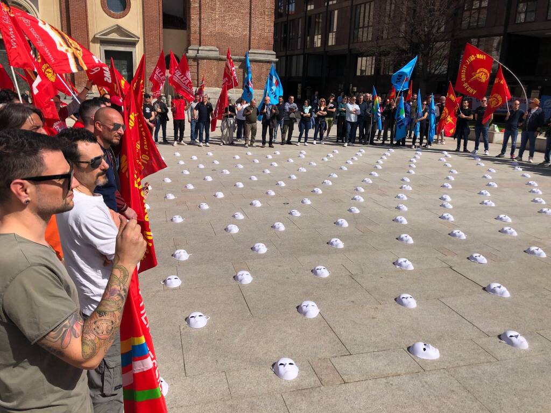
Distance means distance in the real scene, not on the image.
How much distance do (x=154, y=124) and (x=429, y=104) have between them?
975cm

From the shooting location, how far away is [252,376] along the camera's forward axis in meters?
3.12

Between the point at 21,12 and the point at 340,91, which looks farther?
the point at 340,91

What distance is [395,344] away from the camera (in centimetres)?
356

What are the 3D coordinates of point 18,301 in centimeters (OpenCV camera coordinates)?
(-75, 28, 130)

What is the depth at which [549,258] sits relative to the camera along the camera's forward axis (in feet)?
18.2

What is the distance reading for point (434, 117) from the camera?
16234 mm

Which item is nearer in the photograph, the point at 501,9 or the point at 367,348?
the point at 367,348

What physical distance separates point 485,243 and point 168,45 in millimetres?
33324

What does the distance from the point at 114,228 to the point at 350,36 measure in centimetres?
4385

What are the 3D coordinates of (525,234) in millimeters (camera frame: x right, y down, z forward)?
(3614, 409, 6461)

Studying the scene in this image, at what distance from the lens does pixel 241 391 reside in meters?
2.95

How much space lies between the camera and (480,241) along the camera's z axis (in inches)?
239

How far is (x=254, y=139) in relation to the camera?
15305mm

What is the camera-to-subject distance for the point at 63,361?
1.49 m

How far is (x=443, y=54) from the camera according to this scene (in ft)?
108

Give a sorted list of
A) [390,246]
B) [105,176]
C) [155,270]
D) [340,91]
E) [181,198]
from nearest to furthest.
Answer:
[105,176]
[155,270]
[390,246]
[181,198]
[340,91]

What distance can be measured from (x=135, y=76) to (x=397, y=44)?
106ft

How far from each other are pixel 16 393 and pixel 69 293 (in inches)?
13.3

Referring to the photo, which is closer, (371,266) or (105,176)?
(105,176)

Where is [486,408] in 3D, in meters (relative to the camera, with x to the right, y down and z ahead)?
(1.34, 1.29, 2.85)

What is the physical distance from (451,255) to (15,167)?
5.12 meters

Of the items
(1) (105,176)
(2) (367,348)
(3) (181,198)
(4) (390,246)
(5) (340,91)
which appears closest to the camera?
(1) (105,176)
